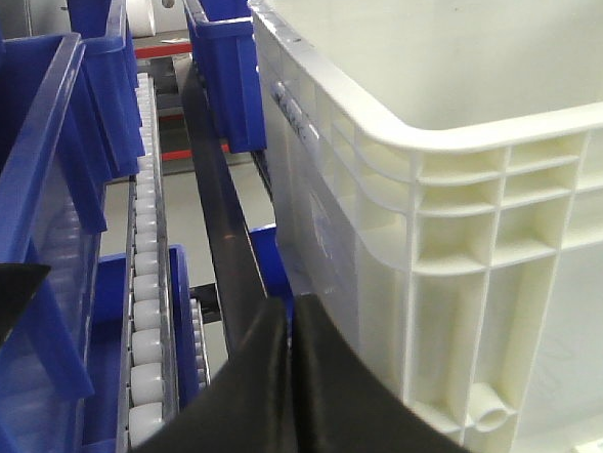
camera to the spot at column 542, row 283 distance pls
In metres, please. about 0.198 metres
how far apart the spot at column 403, row 82 and the spot at column 352, row 220
In metres, please. about 0.266 metres
If I drew a straight line from the spot at column 369, row 100 to the spot at column 542, row 283, how long would it be, in metres? about 0.096 metres
depth check: the spot at column 369, row 100 vs the spot at column 494, row 357, which is farther the spot at column 494, row 357
I want to know how far the spot at column 561, row 182 is from the camera. In metres, please. about 0.178 metres
Report the depth value at the spot at column 474, row 281. In metres, please. about 0.195 metres
Based on this photo, what's the distance between the spot at column 474, row 281 and the spot at column 561, row 182, in metres? about 0.047 metres
Is the spot at column 403, row 82 less than 0.2 metres out from the lens? True or false? false
